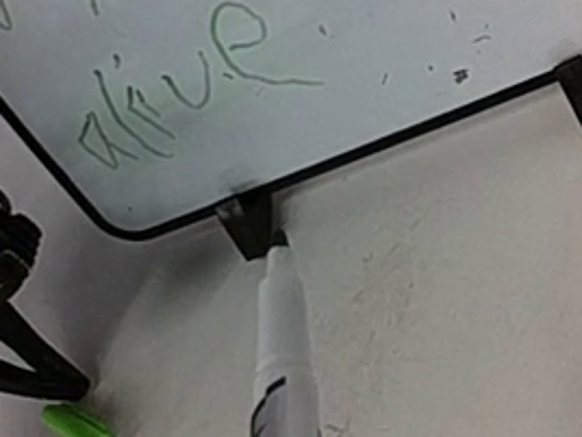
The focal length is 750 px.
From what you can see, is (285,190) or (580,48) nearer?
(580,48)

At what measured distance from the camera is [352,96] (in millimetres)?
296

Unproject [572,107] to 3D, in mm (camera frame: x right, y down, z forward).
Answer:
(113, -43, 283)

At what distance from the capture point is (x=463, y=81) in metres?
0.288

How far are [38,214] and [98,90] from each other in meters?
0.162

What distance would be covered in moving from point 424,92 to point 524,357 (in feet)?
0.363

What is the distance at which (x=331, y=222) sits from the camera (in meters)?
0.333

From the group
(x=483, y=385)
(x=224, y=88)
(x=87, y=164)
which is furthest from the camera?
(x=87, y=164)

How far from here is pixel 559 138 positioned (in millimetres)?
296

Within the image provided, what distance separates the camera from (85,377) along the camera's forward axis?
34.6 centimetres

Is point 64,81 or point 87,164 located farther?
point 87,164

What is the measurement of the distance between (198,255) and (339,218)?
7.5 centimetres

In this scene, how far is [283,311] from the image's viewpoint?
12.0 cm

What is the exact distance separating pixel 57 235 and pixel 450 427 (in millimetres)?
253

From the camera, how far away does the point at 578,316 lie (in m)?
0.261

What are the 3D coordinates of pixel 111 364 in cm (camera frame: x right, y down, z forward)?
(-8.7, 7.2, 35.5)

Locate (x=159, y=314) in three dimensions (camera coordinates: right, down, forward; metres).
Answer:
(-0.063, 0.046, 0.356)

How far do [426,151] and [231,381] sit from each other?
13.1 cm

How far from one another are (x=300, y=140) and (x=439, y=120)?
58mm

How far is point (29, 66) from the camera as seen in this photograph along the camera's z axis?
29.3 cm

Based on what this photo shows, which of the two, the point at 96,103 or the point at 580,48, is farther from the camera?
the point at 96,103

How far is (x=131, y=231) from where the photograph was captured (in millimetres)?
353

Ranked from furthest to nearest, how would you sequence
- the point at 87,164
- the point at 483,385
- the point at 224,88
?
the point at 87,164, the point at 224,88, the point at 483,385
